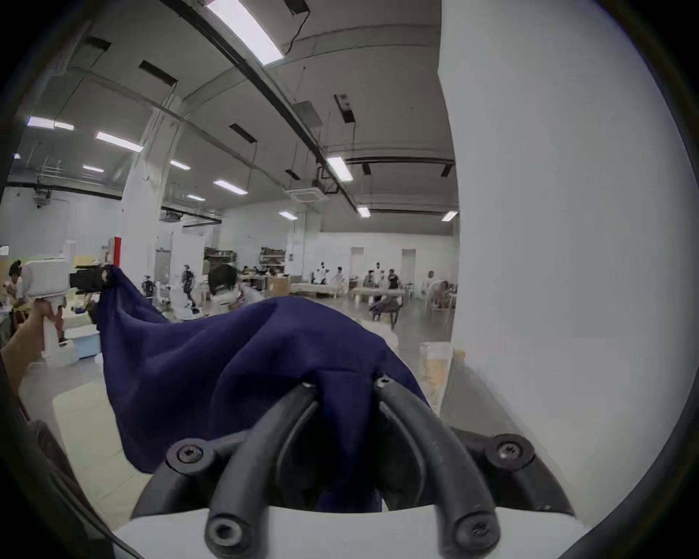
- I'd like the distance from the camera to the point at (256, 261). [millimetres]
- 10363 mm
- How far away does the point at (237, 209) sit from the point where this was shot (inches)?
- 413.5 in
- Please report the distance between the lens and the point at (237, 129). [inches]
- 183.0 in
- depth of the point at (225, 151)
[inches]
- 161.4 in
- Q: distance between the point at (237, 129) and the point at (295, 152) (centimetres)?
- 227.2 cm
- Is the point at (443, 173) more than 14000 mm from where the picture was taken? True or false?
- false
